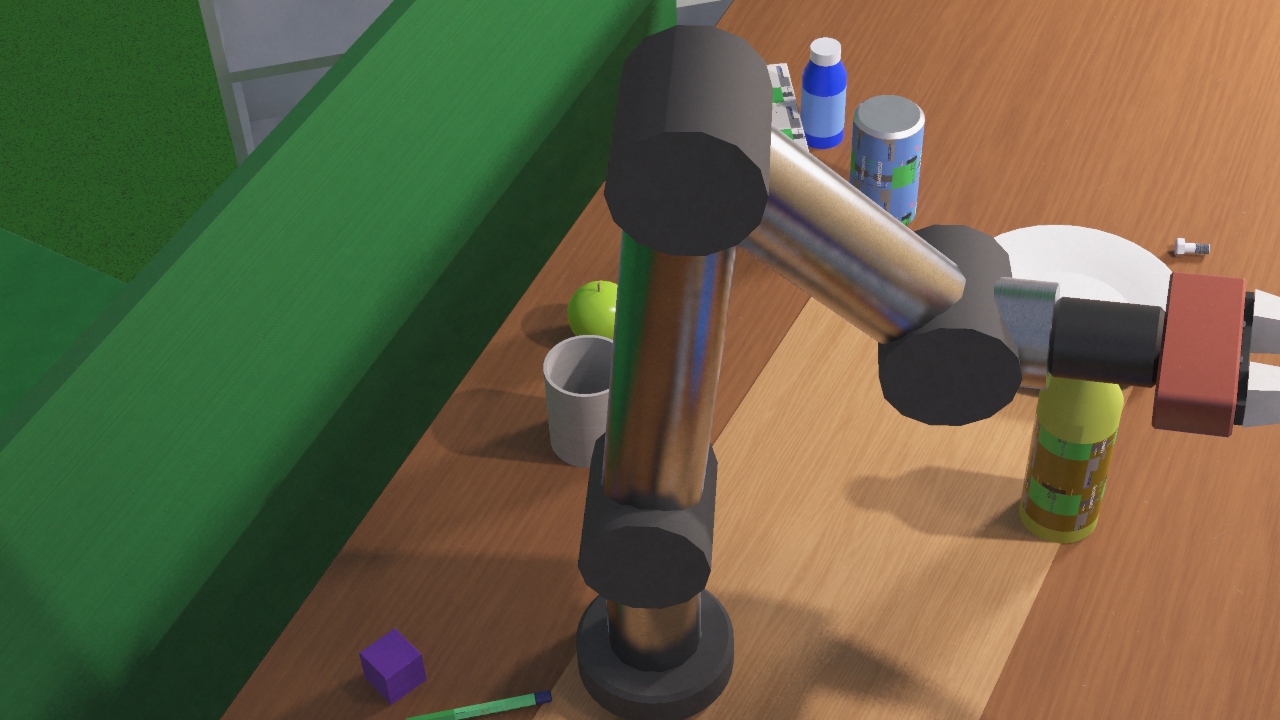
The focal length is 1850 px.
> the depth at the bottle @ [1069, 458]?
1.44 m
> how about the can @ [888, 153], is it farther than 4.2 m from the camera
No
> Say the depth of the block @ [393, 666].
1.41 m
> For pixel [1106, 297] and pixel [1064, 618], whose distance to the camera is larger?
Pixel [1106, 297]
